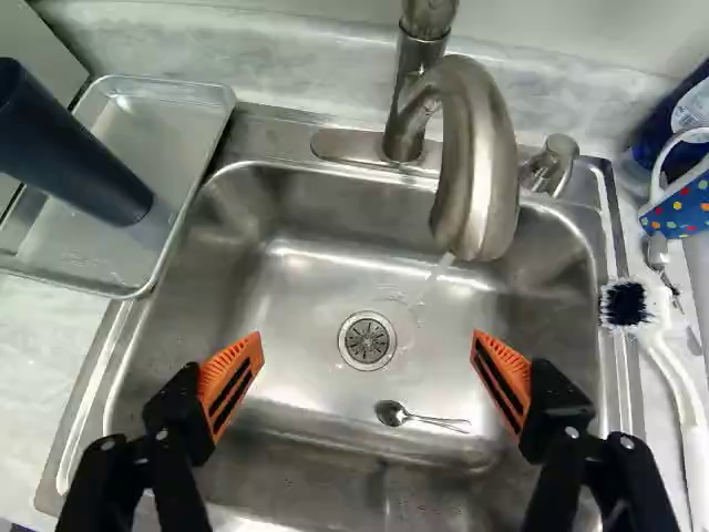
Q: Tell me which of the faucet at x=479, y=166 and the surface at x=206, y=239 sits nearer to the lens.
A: The faucet at x=479, y=166.
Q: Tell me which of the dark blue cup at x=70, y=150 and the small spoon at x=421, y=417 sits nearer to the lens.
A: The dark blue cup.
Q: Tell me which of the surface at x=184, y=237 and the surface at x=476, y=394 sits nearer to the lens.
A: The surface at x=184, y=237.
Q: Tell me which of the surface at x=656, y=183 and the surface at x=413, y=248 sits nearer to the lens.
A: The surface at x=656, y=183.
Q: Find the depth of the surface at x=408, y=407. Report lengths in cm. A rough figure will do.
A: 48 cm.
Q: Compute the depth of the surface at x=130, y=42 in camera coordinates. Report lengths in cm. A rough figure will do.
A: 36 cm.
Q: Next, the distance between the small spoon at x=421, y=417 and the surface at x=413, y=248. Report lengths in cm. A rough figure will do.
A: 31 cm.
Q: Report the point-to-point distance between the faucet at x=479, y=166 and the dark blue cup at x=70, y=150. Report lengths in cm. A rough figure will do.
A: 36 cm.
